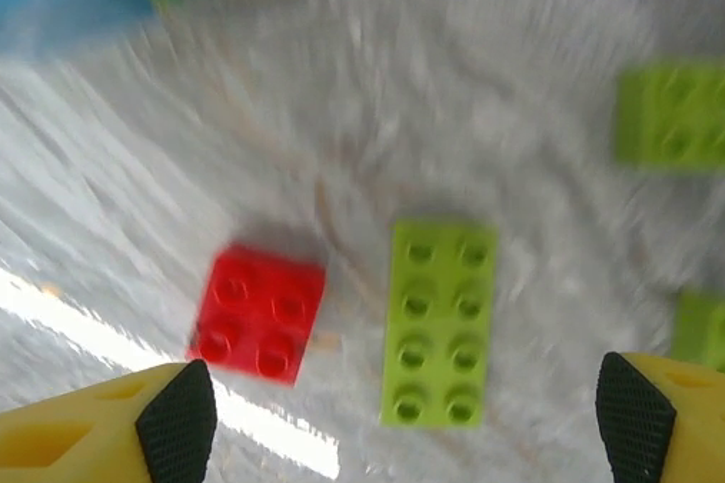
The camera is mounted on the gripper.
In a Ken Burns effect going from the long yellow-green eight-stud plastic brick at x=439, y=325 to the small red square plastic brick at x=258, y=313, does the view drift left or right? Left
If a vertical line is drawn on the image halfway between the small red square plastic brick at x=258, y=313 and the long yellow-green eight-stud plastic brick at x=439, y=325, is the small red square plastic brick at x=258, y=313 to its right or left? Left
